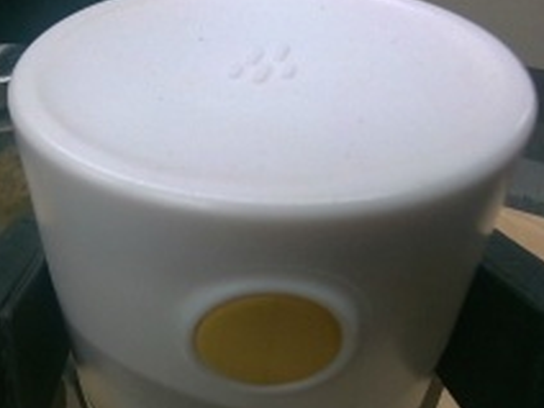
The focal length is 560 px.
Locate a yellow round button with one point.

265,337

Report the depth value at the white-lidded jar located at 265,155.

It's about 5.3 centimetres away.

